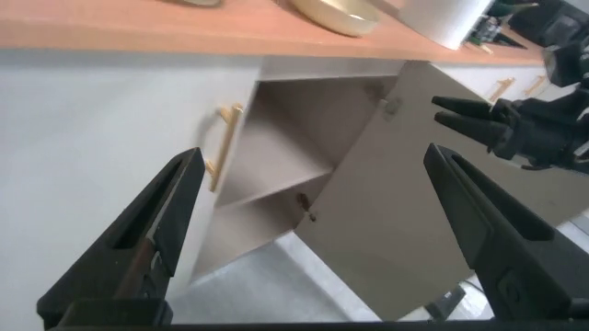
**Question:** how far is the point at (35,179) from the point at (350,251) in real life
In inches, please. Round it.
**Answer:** 29 inches

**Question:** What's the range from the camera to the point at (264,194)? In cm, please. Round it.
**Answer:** 67 centimeters

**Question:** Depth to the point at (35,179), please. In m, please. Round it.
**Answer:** 0.25 meters

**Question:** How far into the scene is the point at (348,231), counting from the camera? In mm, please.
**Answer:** 829 millimeters

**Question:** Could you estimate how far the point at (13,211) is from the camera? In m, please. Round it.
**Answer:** 0.26 meters

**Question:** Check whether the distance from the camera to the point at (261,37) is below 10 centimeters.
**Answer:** no

